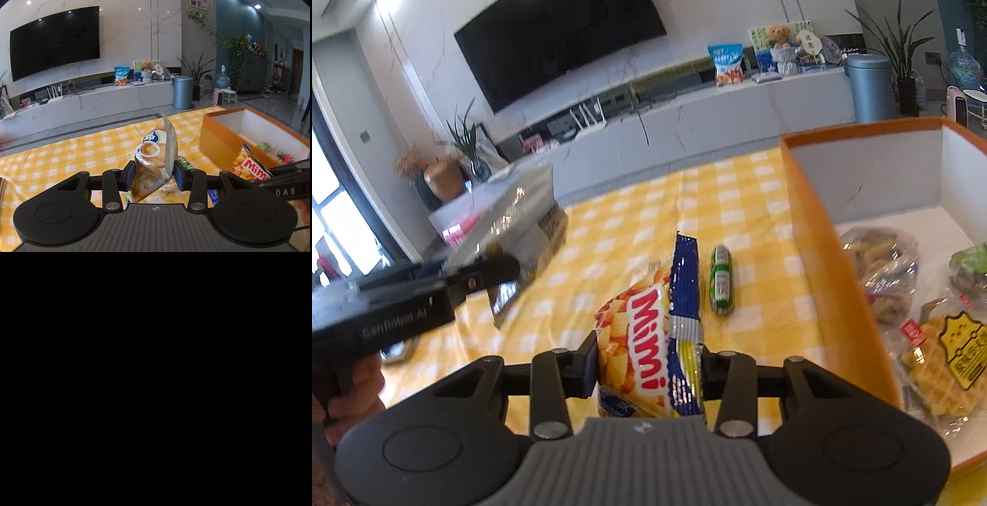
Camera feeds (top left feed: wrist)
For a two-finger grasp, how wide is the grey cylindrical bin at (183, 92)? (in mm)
242 millimetres

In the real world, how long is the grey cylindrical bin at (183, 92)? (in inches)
16.9 inches

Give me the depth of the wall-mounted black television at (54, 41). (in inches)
43.4 inches

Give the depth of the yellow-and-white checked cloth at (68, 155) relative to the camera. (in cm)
40.7 centimetres

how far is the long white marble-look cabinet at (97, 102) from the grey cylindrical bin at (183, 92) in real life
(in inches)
40.7 inches

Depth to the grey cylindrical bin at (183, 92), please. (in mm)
1721 millimetres

